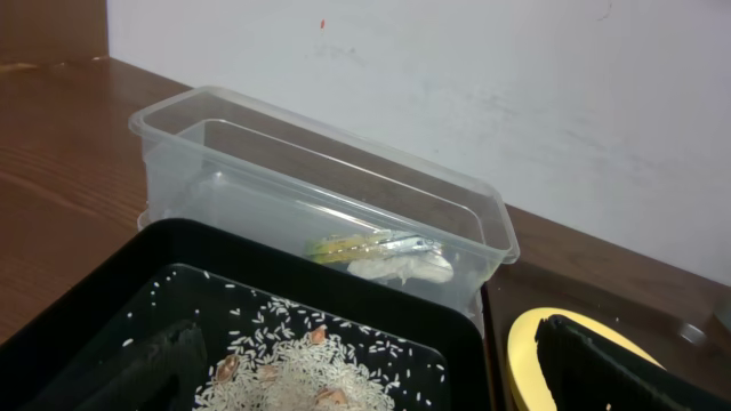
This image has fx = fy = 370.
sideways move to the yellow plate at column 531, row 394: Right: 13 centimetres
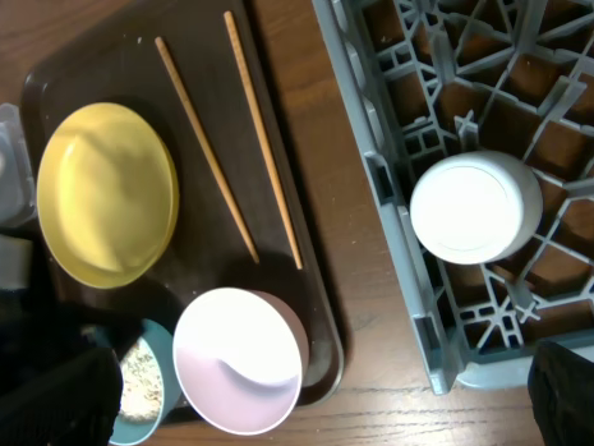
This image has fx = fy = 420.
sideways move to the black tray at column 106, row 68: Left: 22 centimetres
